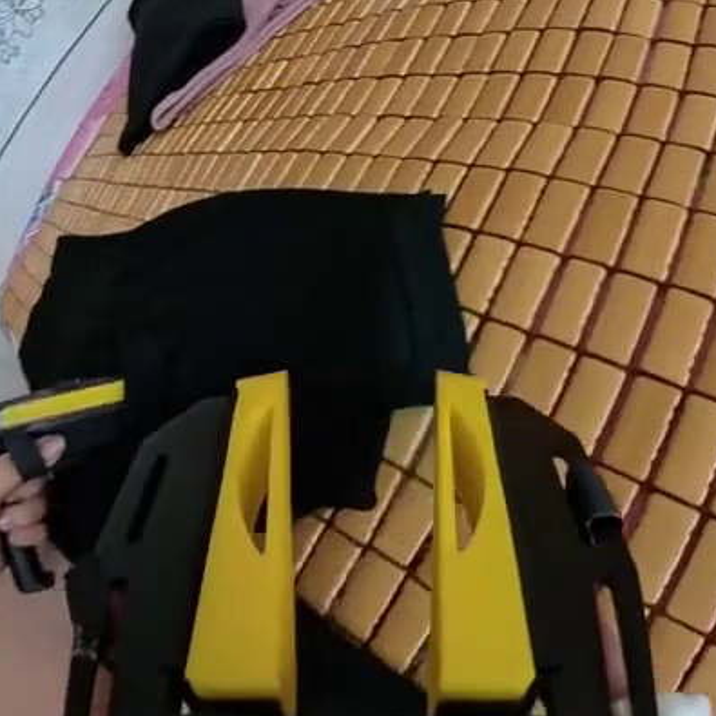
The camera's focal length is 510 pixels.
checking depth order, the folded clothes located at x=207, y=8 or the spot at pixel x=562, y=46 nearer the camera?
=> spot at pixel x=562, y=46
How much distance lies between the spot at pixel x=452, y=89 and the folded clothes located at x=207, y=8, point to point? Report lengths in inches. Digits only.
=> 13.3
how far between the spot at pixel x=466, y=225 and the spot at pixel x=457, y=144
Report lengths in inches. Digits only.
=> 2.3
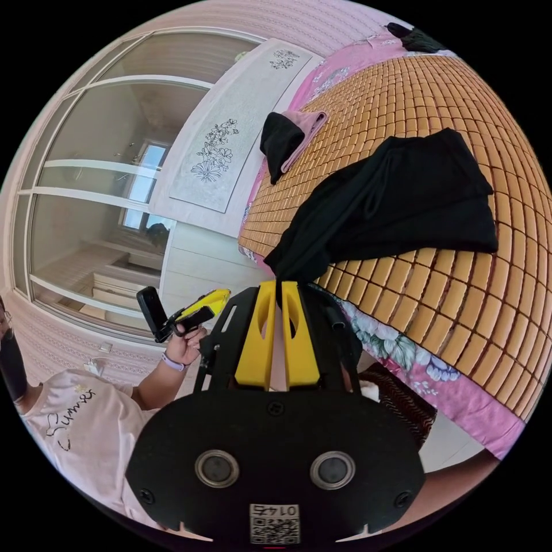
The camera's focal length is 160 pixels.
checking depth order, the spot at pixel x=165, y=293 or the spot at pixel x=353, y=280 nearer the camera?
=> spot at pixel x=353, y=280
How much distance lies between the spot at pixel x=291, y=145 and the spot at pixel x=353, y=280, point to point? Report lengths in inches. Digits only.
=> 18.5
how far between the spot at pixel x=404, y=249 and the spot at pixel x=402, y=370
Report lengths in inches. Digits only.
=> 5.7
